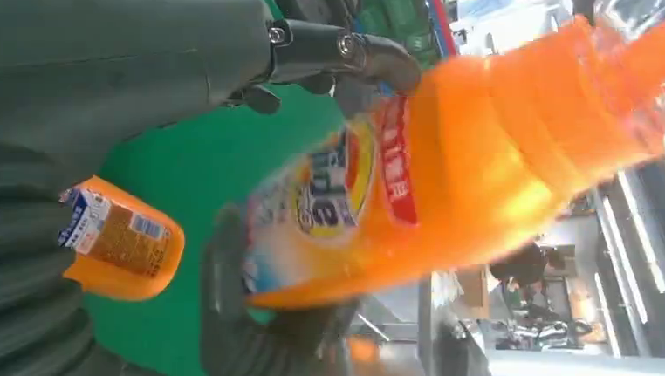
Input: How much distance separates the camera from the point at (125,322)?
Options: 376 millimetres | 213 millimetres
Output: 376 millimetres
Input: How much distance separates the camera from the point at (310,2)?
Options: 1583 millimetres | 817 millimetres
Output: 817 millimetres
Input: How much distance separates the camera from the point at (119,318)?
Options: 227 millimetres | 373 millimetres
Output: 373 millimetres
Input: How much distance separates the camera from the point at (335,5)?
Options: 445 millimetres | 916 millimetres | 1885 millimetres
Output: 916 millimetres
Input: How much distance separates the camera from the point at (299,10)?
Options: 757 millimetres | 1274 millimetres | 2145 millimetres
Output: 757 millimetres
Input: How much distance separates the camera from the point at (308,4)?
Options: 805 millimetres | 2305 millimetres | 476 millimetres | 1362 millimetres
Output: 805 millimetres
